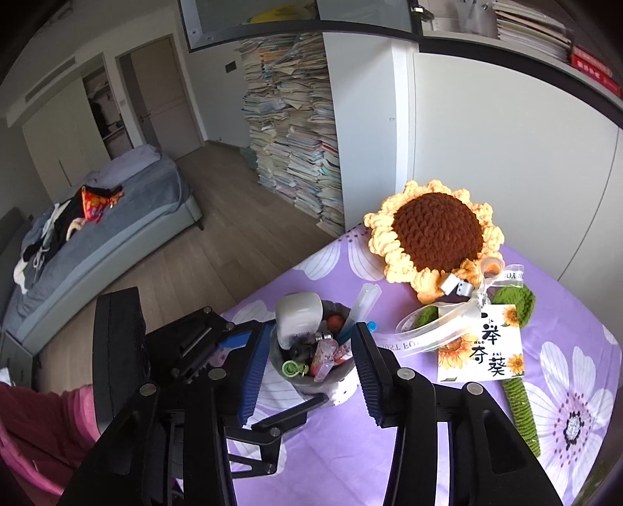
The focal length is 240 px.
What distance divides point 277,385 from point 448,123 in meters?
0.635

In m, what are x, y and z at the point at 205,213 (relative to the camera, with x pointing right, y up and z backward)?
(-0.736, 0.371, -1.551)

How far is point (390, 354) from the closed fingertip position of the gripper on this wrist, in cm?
5.0

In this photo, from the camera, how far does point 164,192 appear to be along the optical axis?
110.8cm

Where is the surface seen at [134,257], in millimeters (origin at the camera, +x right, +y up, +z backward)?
(-1051, 54, -1160)

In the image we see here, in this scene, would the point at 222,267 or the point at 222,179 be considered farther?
the point at 222,179

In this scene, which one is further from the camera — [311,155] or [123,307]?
[311,155]

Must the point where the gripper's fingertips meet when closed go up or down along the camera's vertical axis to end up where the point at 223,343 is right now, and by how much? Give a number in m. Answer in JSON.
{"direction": "down", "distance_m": 0.026}

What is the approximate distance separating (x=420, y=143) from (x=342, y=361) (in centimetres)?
62.2

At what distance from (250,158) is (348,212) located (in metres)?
1.260

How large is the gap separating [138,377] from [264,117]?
137.2 cm

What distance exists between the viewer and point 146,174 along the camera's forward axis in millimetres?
1182

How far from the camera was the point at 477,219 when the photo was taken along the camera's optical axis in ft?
0.880

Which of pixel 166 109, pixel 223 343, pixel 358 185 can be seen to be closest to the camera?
pixel 223 343

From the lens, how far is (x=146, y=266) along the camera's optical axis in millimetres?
1240

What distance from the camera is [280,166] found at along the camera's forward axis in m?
1.321

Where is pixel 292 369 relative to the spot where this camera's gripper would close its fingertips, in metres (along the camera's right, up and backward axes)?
(-0.011, -0.027, -0.008)

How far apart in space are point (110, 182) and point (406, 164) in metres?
1.897

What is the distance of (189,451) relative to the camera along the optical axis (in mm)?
42

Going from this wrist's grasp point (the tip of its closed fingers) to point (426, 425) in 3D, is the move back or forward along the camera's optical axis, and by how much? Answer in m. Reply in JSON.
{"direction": "back", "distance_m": 0.078}

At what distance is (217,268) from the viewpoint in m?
1.143

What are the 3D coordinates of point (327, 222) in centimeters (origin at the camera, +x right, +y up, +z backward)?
(9.0, 21.7, -118.0)

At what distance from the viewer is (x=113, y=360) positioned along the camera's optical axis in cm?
7.2

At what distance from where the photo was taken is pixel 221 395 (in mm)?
70

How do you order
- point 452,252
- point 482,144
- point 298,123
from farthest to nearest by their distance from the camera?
1. point 298,123
2. point 482,144
3. point 452,252

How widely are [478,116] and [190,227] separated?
1.610 metres

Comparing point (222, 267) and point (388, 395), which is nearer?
point (388, 395)
